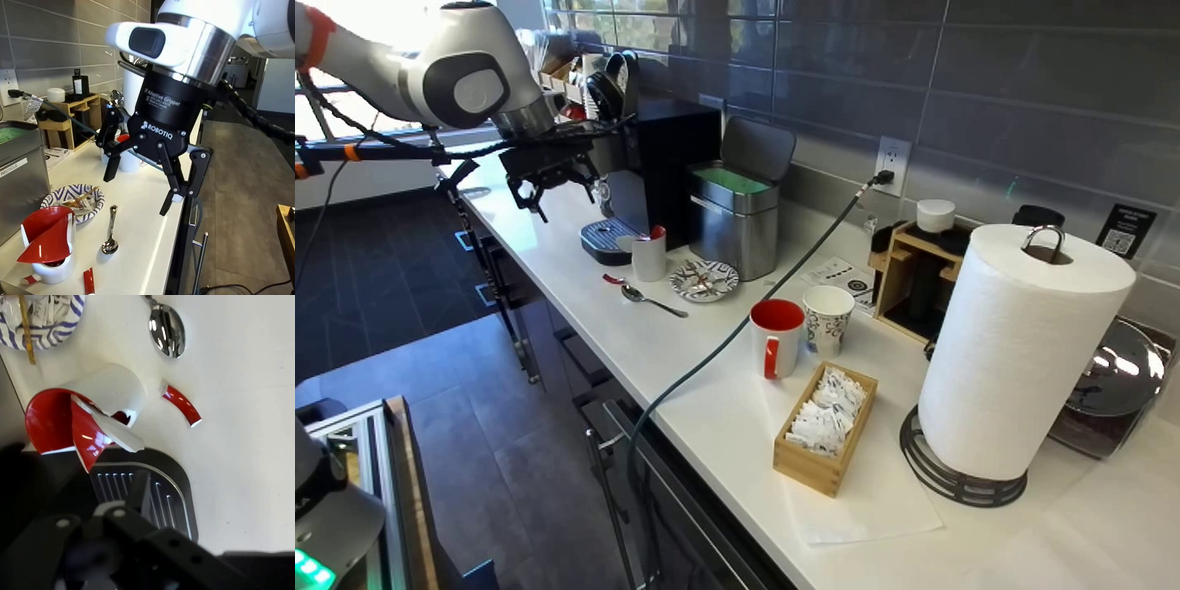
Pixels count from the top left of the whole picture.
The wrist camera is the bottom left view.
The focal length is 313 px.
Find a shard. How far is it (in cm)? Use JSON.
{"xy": [89, 437], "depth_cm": 30.7}
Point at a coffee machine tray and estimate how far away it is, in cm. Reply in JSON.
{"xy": [171, 500], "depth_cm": 38.6}
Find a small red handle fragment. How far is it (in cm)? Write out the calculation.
Position in the image: (182, 405)
Endpoints: (166, 389), (199, 423)
Span in the image = √((199 - 166)² + (423 - 389)²) = 47 px
True span ≈ 5.3 cm
Depth = focal length · true span / span in the image = 313 · 5.3 / 47 = 35.3 cm
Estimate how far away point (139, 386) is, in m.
0.359
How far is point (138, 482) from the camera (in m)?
0.142
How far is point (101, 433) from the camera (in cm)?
30.1
